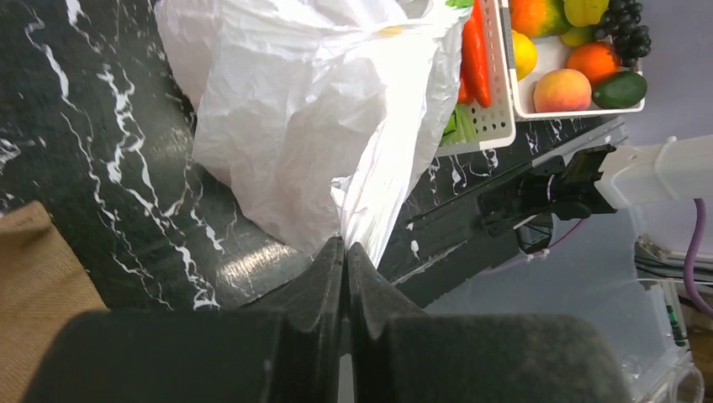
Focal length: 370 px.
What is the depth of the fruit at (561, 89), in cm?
57.3
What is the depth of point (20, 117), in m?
0.33
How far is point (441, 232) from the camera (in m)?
0.53
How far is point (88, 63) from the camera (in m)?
0.35
